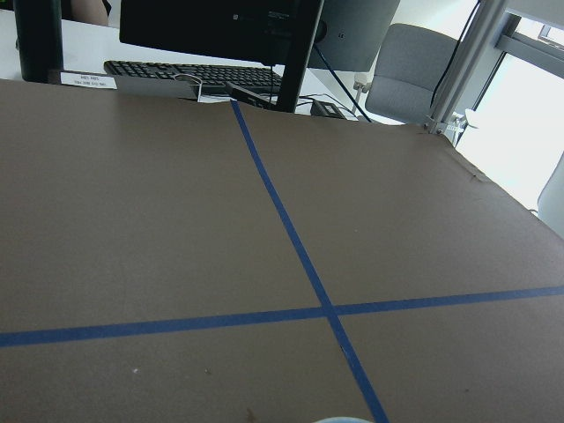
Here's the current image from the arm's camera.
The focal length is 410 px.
**Question:** What's the distance to the spot at (6, 166) from the camera position? [inches]
**Answer:** 14.8 inches.

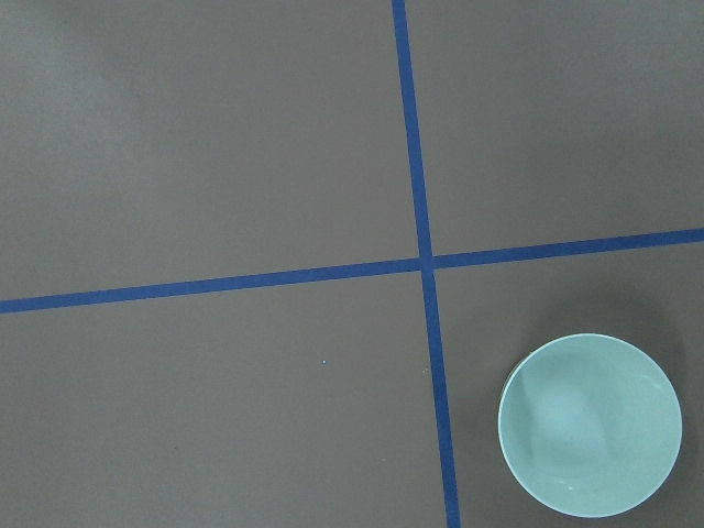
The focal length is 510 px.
**Question:** What's the distance to the spot at (309, 119) from the camera position? [inches]
**Answer:** 15.9 inches.

